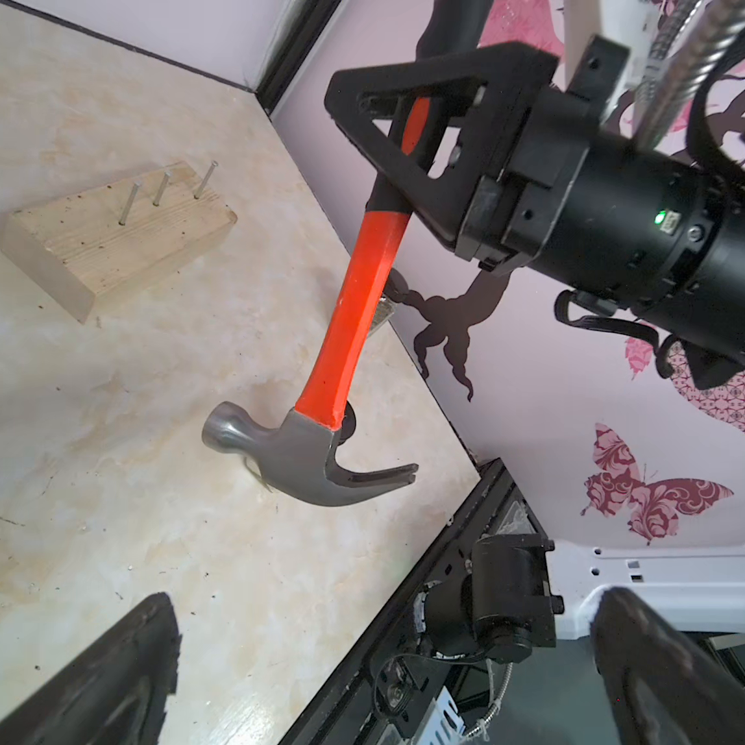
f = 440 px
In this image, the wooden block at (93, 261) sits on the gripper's left.
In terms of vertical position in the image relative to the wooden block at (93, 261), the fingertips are further down.
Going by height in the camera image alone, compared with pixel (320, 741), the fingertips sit higher.
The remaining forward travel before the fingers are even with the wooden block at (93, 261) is 29 cm.
